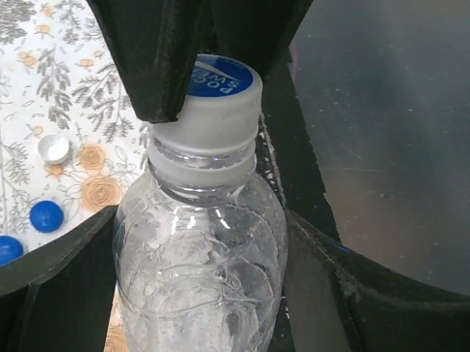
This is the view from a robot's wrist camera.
Query: To find the blue cap located at (47, 213) in the image after spotting the bottle located at (199, 244), should I look left or right?
Result: Left.
Query: If the image were flipped vertically, which would be further left, the blue cap located at (47, 213) or the bottle located at (199, 244)?
Result: The blue cap.
Query: If the only one of the white cap located at (217, 124) and the blue cap located at (47, 213) left unmoved is the one nearest the lens, is the blue cap located at (47, 213) left unmoved?
Result: No.
Query: In a depth map where nearer surfaces are rendered brighter, which of the white cap located at (217, 124) or the blue cap located at (47, 213) would appear brighter?
Result: The white cap.
